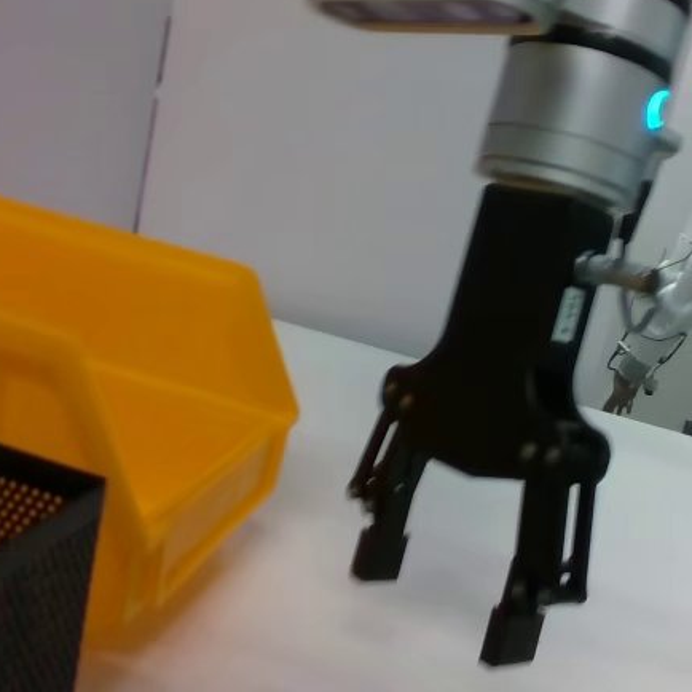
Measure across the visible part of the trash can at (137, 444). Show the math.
Real size: about 17.7 cm
Opposite edges: (137, 236), (137, 644)
Size in pixels = 644 - 236 = 408 px
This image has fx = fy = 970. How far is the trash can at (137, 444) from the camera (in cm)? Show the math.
Depth = focal length * real size / size in pixels = 970 * 17.7 / 408 = 42.1 cm
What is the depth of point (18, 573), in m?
0.21
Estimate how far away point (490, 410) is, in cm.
33.9
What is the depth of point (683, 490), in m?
0.64
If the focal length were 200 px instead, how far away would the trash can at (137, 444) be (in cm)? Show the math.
Depth = focal length * real size / size in pixels = 200 * 17.7 / 408 = 8.7 cm
